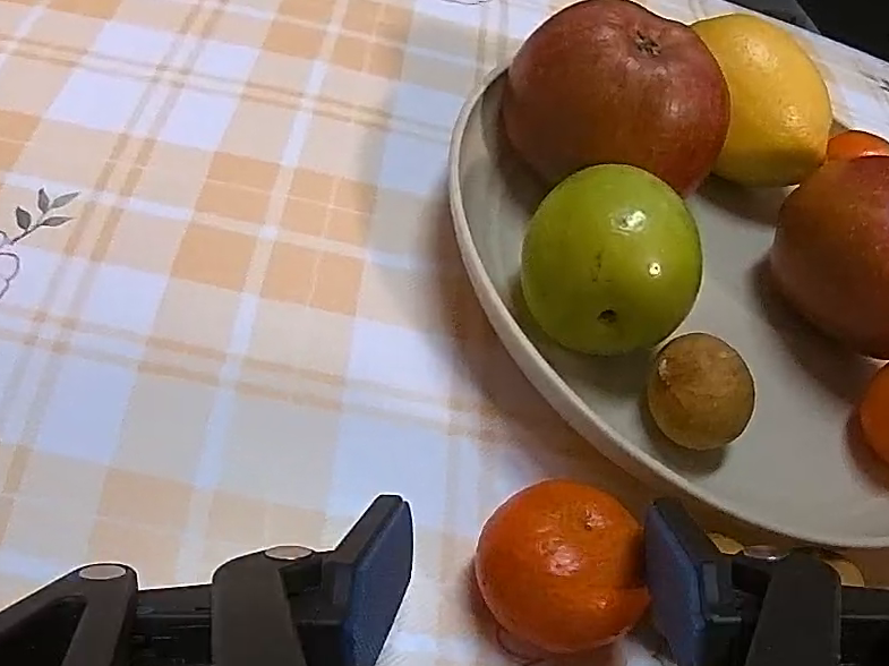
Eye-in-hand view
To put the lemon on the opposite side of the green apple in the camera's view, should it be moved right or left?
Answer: left
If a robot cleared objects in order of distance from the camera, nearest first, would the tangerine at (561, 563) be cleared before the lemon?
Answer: yes
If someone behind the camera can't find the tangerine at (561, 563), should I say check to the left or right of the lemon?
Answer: left
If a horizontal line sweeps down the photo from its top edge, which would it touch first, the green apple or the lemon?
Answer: the lemon
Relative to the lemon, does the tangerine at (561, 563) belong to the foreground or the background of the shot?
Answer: the foreground
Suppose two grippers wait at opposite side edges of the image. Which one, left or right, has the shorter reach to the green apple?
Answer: right
